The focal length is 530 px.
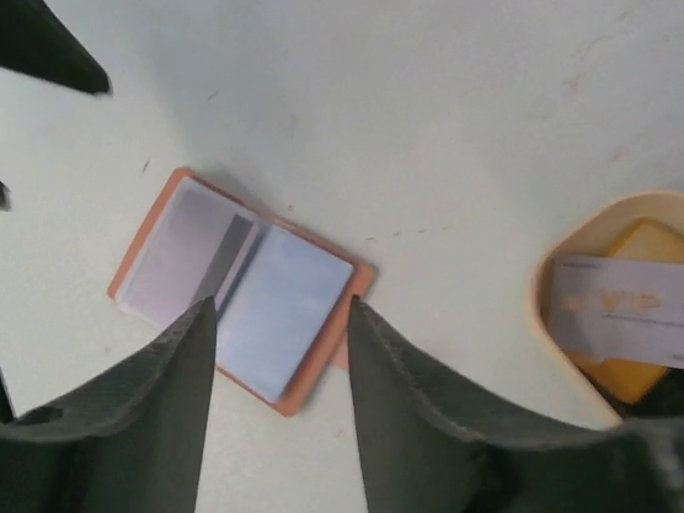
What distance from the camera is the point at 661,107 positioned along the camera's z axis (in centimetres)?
32.1

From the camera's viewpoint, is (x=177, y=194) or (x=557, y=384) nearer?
(x=557, y=384)

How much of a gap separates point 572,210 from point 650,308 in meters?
0.066

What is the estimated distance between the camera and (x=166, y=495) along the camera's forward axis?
88 millimetres

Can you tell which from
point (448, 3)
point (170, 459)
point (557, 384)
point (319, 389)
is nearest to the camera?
point (170, 459)

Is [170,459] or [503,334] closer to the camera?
[170,459]

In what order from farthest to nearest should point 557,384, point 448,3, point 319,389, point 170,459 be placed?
point 448,3 > point 319,389 > point 557,384 > point 170,459

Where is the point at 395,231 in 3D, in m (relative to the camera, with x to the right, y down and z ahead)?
(0.032, -0.015, 0.334)

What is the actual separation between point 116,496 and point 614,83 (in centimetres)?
35.1

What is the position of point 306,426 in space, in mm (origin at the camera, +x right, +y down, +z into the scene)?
(-22, 104, 324)

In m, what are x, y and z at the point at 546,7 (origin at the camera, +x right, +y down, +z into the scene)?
(0.126, -0.155, 0.342)

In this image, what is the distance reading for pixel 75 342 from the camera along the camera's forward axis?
0.359 m

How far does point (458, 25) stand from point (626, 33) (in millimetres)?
97

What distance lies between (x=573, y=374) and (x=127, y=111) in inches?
13.32

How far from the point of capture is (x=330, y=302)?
33.1 centimetres

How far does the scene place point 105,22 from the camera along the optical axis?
39.9cm

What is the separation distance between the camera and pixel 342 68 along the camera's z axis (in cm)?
35.8

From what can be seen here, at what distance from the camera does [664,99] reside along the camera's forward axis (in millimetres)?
322

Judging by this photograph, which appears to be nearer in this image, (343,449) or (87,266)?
(343,449)

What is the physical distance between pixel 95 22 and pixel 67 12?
31 mm

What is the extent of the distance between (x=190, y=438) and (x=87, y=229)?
1.014ft

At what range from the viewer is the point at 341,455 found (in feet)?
1.043

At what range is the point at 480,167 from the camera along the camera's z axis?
0.332 m
